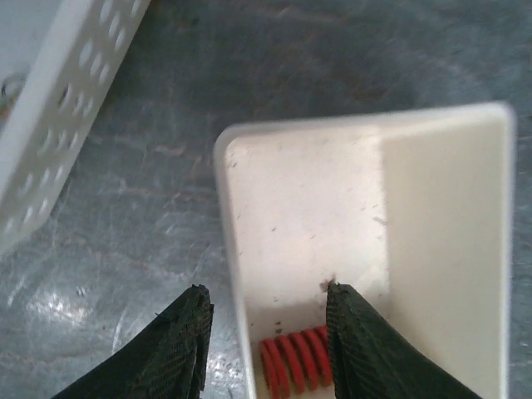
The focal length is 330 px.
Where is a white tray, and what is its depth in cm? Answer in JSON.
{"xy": [391, 204], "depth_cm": 18.7}
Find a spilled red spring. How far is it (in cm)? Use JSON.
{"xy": [296, 357], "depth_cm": 17.7}
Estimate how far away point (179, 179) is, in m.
0.162
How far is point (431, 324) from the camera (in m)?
0.167
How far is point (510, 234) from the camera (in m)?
0.218
